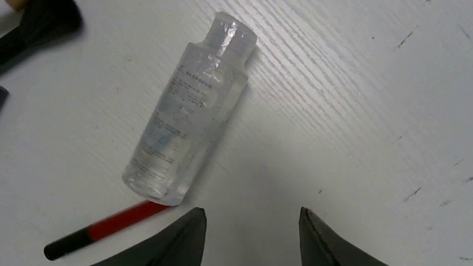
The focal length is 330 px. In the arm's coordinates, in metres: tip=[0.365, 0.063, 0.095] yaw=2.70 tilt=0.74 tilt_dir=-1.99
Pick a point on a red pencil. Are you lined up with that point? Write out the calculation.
Red pencil: pixel (114, 224)
Spot straight below the gripper: (259, 185)
Offset right in the picture ≈ -0.102 m
Offset up in the picture ≈ -0.028 m
Picture right, in the arm's axes = (cos(yaw), sin(yaw)) = (cos(2.70), sin(2.70)) = (-0.904, 0.427)
Picture up, in the arm's axes = (-sin(yaw), cos(yaw)) = (-0.427, -0.904)
Move = offset right × picture right + offset up × picture up = -0.102 × (-0.904, 0.427) + (-0.028) × (-0.427, -0.904) = (0.104, -0.018) m
New position = tip + move = (0.365, 0.063) + (0.104, -0.018) = (0.469, 0.045) m
Distance to move = √(0.104² + (-0.018)²) = 0.106 m
Lined up (within 0.02 m)? 0.106 ≥ 0.02, so no
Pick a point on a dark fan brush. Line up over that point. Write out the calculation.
Dark fan brush: pixel (52, 17)
Spot straight below the gripper: (259, 185)
Offset right in the picture ≈ -0.130 m
Offset up in the picture ≈ 0.108 m
Picture right, in the arm's axes = (cos(yaw), sin(yaw)) = (cos(2.70), sin(2.70)) = (-0.904, 0.427)
Picture up, in the arm's axes = (-sin(yaw), cos(yaw)) = (-0.427, -0.904)
Move = offset right × picture right + offset up × picture up = -0.130 × (-0.904, 0.427) + 0.108 × (-0.427, -0.904) = (0.071, -0.153) m
New position = tip + move = (0.365, 0.063) + (0.071, -0.153) = (0.436, -0.090) m
Distance to move = √(0.071² + (-0.153)²) = 0.169 m
Lined up already (within 0.02 m)? 0.169 ≥ 0.02, so no
